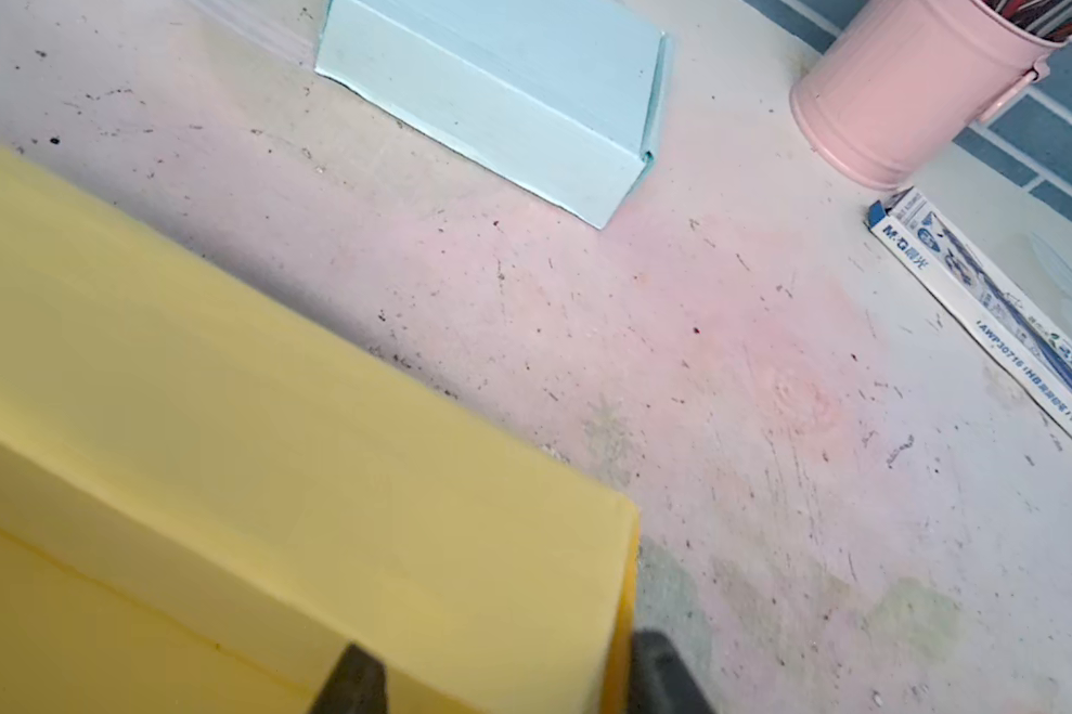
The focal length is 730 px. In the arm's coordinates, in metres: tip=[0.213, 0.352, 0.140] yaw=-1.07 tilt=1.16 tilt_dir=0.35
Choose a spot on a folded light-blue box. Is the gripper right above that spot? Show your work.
Folded light-blue box: at (496, 57)
Where the gripper would land: (488, 672)
Error right in the image ≈ 0.036 m
Error up in the image ≈ 0.243 m
Image right, in the arm's axes = (cos(yaw), sin(yaw)) = (cos(-1.07), sin(-1.07)) = (0.480, -0.877)
Image up, in the arm's axes = (-sin(yaw), cos(yaw)) = (0.877, 0.480)
Move = error right × image right + error up × image up = 0.036 × (0.480, -0.877) + 0.243 × (0.877, 0.480) = (0.230, 0.085) m
New position = tip + move = (0.213, 0.352) + (0.230, 0.085) = (0.443, 0.437) m
Length of the move = √(0.230² + 0.085²) = 0.245 m
Lined up (within 0.02 m)? 0.245 ≥ 0.02, so no
